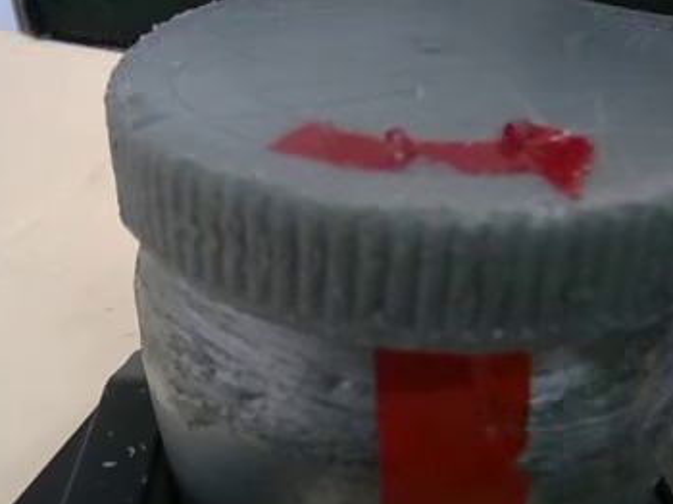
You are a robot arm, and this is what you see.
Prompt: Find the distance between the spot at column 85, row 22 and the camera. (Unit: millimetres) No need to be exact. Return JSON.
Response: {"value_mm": 78}

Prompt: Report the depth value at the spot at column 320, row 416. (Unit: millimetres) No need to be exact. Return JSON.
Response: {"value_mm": 53}

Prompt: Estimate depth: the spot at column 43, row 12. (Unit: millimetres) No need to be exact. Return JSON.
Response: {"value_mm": 78}

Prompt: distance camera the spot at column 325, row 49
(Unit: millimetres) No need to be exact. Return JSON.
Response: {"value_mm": 63}

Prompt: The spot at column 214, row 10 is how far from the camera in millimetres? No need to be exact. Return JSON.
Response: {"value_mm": 69}

